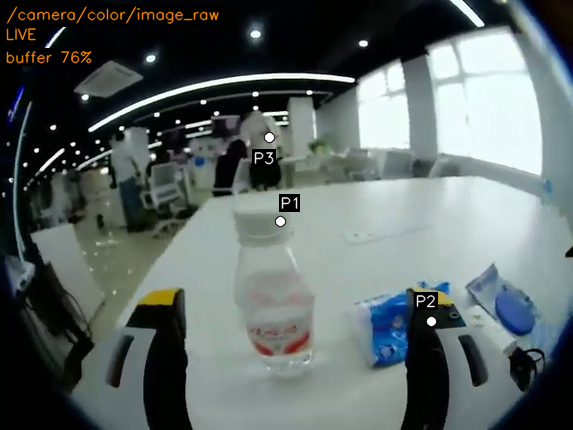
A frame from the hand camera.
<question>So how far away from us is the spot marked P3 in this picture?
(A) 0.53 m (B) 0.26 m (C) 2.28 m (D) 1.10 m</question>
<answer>(C)</answer>
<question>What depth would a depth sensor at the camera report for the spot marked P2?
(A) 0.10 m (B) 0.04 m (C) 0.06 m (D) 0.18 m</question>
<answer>(C)</answer>
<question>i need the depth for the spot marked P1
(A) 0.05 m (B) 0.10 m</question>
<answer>(B)</answer>
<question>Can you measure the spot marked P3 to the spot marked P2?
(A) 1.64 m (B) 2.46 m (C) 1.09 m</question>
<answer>(B)</answer>
